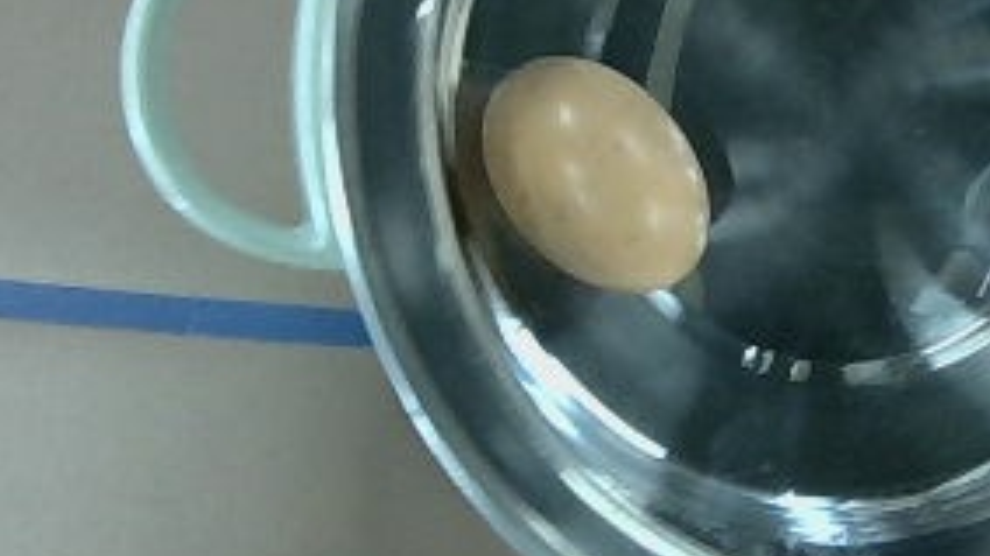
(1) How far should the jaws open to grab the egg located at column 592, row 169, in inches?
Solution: Maybe 2 inches.
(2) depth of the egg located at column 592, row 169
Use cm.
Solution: I'd estimate 35 centimeters.
